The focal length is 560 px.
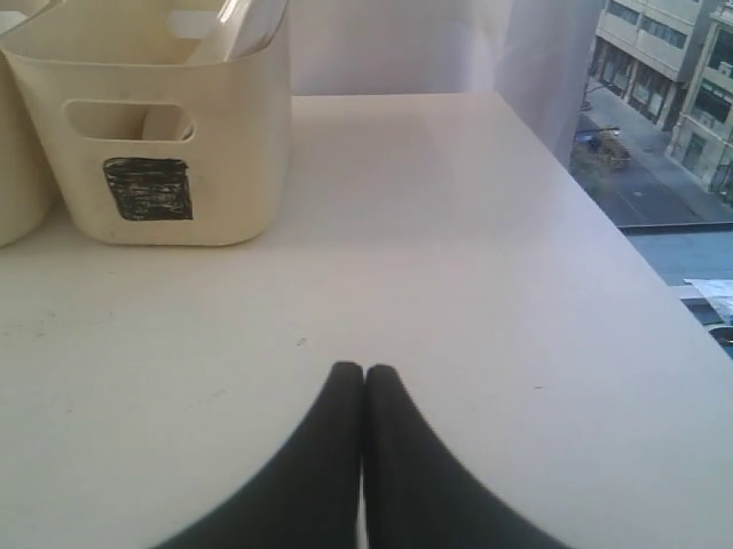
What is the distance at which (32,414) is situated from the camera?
0.313 metres

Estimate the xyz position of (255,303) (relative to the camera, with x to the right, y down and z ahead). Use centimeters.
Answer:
(-7.5, 3.7, 38.9)

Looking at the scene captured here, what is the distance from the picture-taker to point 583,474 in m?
0.282

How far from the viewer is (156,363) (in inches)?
13.57

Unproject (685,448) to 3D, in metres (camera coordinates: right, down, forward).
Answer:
(0.165, 0.103, 0.294)

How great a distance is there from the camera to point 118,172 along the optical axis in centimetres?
38.3

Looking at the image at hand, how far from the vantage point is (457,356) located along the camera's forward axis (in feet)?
1.140

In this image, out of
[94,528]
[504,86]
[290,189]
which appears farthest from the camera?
[504,86]

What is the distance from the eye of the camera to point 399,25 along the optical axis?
74.9cm

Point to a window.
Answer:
(663, 114)

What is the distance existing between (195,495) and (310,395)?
0.260 ft

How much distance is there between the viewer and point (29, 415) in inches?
12.29

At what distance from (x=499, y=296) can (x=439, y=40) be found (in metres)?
0.491

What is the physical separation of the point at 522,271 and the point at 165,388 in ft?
0.841

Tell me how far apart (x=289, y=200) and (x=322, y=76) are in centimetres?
31.9

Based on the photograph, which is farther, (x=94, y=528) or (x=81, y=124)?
(x=81, y=124)

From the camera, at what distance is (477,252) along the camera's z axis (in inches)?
17.24

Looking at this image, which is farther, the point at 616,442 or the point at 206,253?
the point at 206,253
